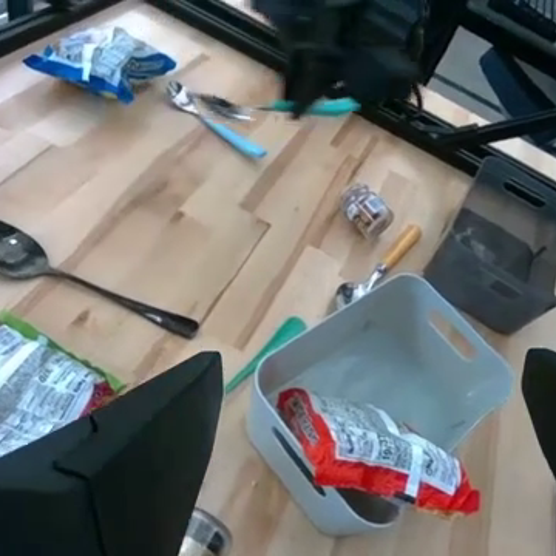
> Sideways, where's the grey bin at (490, 271) compared to the fingertips? [cm]
15.2 centimetres right.
> How far ahead of the fingertips, along the approach axis, is the grey bin at (490, 271)? [cm]
Something like 38.5 centimetres.
